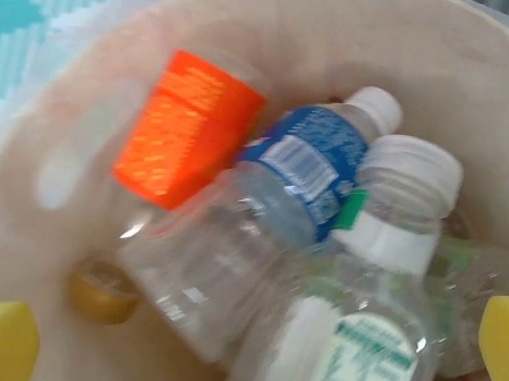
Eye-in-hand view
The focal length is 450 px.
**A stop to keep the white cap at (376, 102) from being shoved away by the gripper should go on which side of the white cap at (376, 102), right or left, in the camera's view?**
right

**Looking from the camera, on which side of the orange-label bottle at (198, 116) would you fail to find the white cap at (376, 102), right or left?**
left

